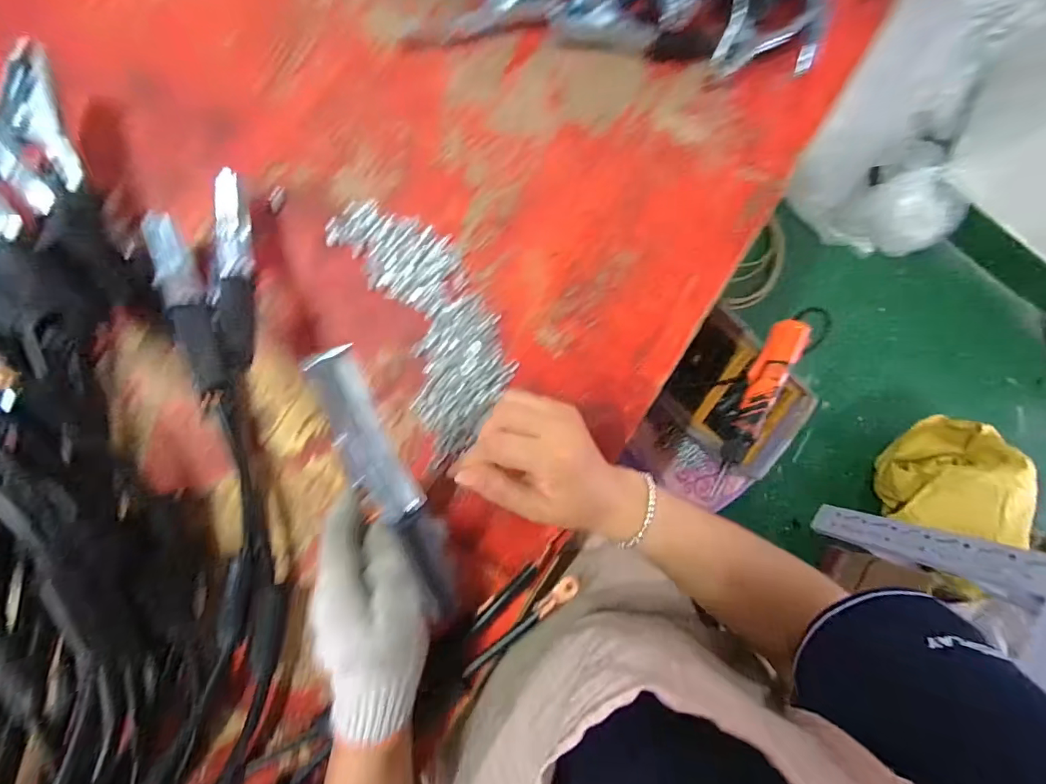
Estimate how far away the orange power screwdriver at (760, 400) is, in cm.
67.4
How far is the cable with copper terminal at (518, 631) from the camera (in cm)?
35.2
